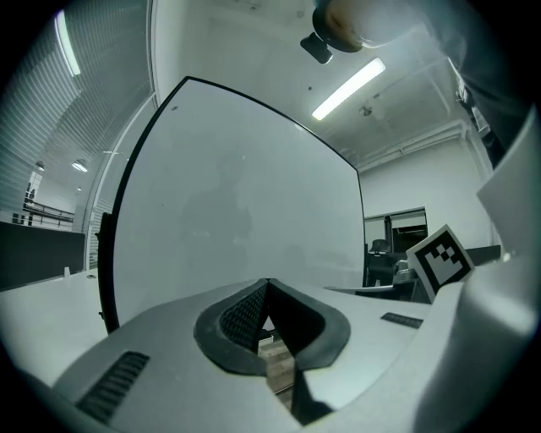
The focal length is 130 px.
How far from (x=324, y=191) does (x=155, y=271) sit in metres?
0.594

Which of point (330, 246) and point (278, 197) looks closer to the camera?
point (278, 197)

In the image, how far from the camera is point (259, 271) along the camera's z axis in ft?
1.034

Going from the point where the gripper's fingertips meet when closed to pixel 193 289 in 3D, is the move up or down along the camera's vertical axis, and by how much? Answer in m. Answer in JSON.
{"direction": "down", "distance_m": 0.106}

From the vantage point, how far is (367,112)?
1.197 m

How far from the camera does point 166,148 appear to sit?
0.237 metres

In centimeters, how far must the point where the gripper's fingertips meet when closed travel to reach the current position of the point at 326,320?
6.3

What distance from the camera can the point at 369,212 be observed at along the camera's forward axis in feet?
7.283

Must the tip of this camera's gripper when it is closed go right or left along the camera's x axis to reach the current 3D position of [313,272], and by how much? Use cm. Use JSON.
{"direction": "right", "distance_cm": 14.3}

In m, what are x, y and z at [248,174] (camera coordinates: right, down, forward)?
(-0.060, -0.115, 0.339)

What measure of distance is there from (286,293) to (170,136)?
0.401 m

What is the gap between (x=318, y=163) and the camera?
1.697ft

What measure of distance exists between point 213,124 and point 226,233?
313 mm

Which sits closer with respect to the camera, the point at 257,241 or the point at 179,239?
the point at 179,239

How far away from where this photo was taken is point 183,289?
0.723 ft

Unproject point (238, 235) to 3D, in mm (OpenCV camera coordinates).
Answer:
(-76, 47, 303)

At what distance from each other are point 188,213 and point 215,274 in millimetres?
149

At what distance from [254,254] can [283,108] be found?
232.5 centimetres

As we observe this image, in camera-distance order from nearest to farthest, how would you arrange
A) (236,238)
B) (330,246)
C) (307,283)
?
(236,238), (307,283), (330,246)

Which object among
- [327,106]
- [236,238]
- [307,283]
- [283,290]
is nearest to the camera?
[283,290]

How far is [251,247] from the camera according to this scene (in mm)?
315

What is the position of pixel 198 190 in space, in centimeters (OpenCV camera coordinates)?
(-16.5, -5.9, 26.9)

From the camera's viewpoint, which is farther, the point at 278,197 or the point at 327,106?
the point at 327,106

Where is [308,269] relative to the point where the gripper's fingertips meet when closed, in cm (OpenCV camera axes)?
(12.0, 12.5, 29.1)

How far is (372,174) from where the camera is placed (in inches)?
87.60

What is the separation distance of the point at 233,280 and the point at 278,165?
0.360 meters

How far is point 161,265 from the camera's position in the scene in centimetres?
20.7
